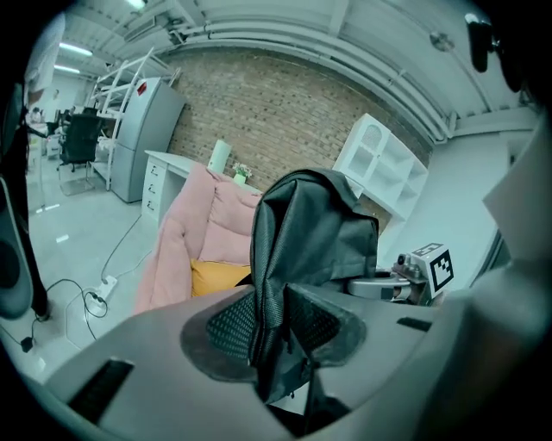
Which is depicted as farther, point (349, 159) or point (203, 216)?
point (349, 159)

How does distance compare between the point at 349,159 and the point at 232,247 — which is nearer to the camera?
the point at 232,247

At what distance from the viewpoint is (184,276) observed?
1.123 ft

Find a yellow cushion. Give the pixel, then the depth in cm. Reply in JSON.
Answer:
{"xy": [216, 276], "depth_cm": 39.5}

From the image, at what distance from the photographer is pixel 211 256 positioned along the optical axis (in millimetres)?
509

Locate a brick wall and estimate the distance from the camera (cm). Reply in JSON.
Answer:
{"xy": [259, 121], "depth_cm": 125.8}

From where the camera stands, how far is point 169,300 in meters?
0.257

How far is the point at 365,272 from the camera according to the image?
170mm

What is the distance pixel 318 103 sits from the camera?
1.127 m

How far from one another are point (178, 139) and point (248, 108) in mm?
1057

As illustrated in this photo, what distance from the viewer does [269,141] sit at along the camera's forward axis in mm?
1319

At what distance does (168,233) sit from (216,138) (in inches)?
58.97

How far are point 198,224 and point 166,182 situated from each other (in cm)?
100.1

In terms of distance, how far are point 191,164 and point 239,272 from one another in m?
1.387

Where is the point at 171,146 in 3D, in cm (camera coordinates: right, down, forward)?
(-148.0, -106.3, 142.8)

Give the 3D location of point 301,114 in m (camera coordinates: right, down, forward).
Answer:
(0.300, -1.174, 1.192)

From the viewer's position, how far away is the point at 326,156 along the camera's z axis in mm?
1300

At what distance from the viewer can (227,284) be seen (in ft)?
1.266

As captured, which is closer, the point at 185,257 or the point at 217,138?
the point at 185,257
